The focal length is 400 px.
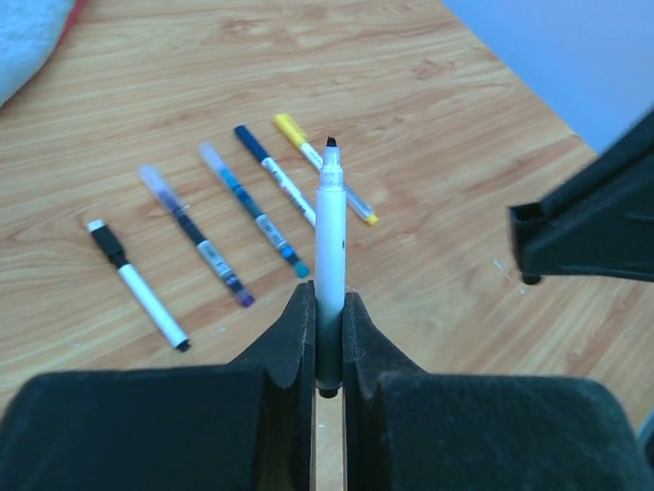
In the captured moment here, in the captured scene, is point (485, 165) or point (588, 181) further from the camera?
point (485, 165)

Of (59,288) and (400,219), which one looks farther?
(400,219)

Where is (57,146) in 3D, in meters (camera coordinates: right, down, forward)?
(-0.213, -0.079, 0.305)

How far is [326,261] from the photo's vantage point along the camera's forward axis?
0.387 feet

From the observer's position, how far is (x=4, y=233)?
10.33 inches

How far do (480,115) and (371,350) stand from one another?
0.489m

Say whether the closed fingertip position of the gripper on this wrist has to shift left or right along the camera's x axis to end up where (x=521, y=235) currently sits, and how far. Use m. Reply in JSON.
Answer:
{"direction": "right", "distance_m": 0.071}

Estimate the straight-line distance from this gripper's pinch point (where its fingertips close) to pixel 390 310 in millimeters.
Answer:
181

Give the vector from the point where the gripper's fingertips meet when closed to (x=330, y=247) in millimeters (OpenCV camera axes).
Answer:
(0, -19, -33)

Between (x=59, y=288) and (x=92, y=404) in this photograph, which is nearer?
(x=92, y=404)

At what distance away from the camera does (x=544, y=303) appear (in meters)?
0.375

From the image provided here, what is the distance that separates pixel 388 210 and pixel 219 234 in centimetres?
15.7

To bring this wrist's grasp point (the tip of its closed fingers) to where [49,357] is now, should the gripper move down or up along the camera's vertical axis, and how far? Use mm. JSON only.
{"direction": "down", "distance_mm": 46}

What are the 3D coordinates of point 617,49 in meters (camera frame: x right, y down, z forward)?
(0.377, -0.264, 0.523)

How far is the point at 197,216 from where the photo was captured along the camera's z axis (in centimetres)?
31.2

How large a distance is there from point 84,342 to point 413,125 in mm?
375

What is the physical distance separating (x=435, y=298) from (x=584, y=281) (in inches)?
7.20

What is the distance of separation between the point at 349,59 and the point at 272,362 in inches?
18.43

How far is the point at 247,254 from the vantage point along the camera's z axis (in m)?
0.309

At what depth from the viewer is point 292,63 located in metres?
0.441

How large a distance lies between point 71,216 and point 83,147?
0.065m

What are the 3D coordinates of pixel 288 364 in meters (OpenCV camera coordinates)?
(-0.009, 0.023, 0.080)

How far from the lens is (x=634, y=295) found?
42.0cm

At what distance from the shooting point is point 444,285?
35.0 centimetres

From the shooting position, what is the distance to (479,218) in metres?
0.407

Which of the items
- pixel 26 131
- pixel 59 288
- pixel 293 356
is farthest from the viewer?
pixel 26 131

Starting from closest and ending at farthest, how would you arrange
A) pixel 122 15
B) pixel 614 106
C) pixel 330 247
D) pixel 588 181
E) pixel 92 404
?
pixel 92 404 → pixel 330 247 → pixel 588 181 → pixel 122 15 → pixel 614 106
